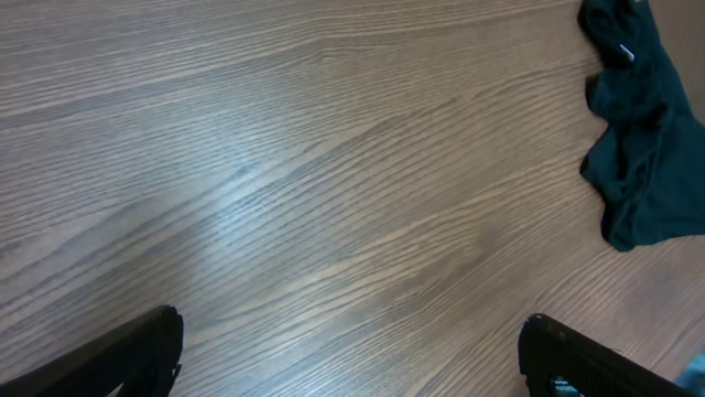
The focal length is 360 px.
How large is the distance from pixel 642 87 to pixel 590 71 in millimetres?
81

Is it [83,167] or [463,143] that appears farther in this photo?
[463,143]

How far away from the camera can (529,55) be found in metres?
0.51

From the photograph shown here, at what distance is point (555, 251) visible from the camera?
49.8cm

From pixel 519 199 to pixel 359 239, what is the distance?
0.24 meters

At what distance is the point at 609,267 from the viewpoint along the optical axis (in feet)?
1.78

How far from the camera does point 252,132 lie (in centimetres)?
34.4

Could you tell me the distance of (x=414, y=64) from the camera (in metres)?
0.42

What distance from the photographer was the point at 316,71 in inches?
14.75

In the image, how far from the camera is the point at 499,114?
47.5cm

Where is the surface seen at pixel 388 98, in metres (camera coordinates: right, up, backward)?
(0.039, 0.115, -0.407)

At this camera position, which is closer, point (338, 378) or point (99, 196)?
point (99, 196)

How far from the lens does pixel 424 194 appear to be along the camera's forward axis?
417 mm

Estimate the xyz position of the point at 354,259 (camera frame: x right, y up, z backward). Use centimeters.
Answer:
(0.0, -6.3, -37.6)

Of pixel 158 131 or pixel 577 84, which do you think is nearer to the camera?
pixel 158 131

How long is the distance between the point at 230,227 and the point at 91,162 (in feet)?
0.40

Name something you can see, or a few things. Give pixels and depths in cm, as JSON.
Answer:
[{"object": "dark garment", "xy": [638, 131], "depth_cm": 54.9}]
